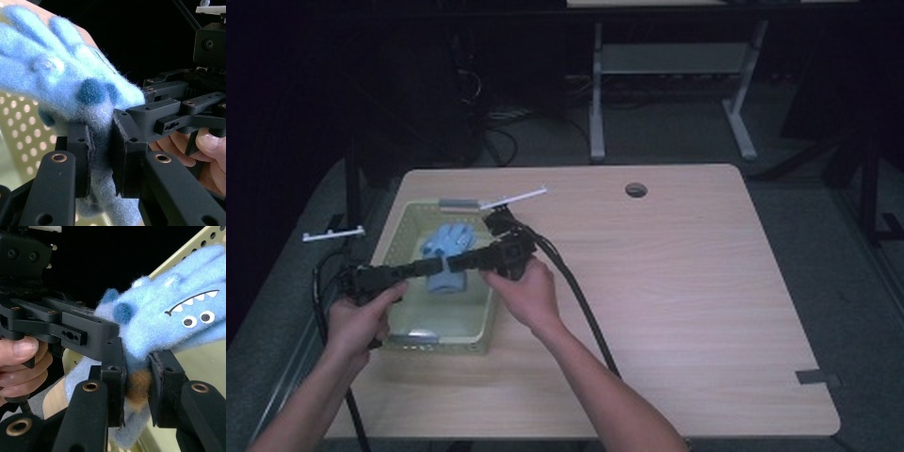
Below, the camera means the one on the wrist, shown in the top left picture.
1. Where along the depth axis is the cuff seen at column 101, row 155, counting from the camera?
0.092 metres
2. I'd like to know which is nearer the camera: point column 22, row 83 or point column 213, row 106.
Point column 22, row 83
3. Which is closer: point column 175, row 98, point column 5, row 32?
Point column 5, row 32
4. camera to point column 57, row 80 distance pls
0.088 metres
